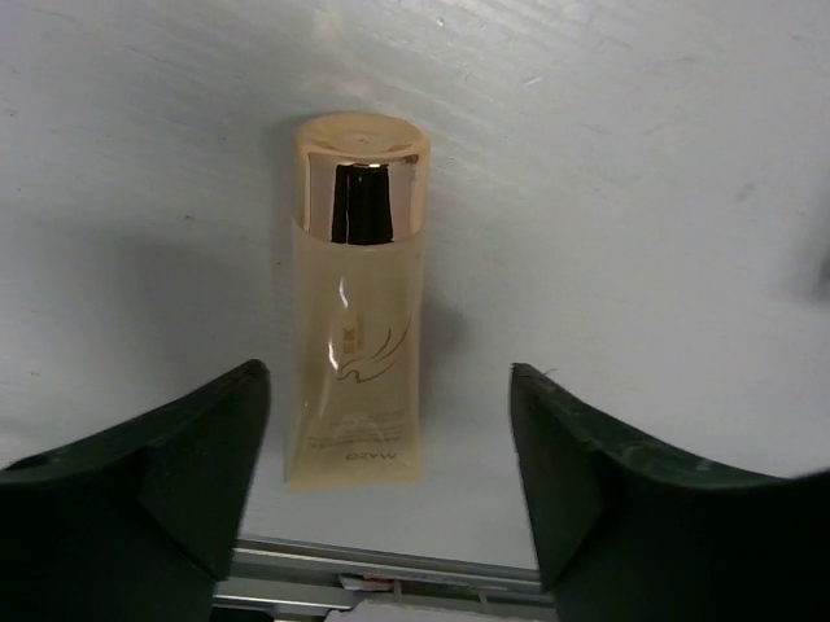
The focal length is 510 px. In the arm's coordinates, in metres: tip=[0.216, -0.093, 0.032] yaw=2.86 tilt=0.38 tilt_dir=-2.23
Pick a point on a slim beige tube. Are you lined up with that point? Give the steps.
Slim beige tube: at (358, 306)
Spot straight below the gripper: (386, 371)
Error right in the image ≈ -0.007 m
Error up in the image ≈ 0.025 m
Image right, in the arm's axes = (cos(yaw), sin(yaw)) = (cos(2.86), sin(2.86)) = (-0.961, 0.278)
Image up, in the arm's axes = (-sin(yaw), cos(yaw)) = (-0.278, -0.961)
Move = error right × image right + error up × image up = -0.007 × (-0.961, 0.278) + 0.025 × (-0.278, -0.961) = (0.000, -0.026) m
Target = tip + move = (0.216, -0.093) + (0.000, -0.026) = (0.216, -0.119) m
Length of the move = √(0.000² + (-0.026)²) = 0.026 m
Lined up (within 0.02 m)? 0.026 ≥ 0.02, so no
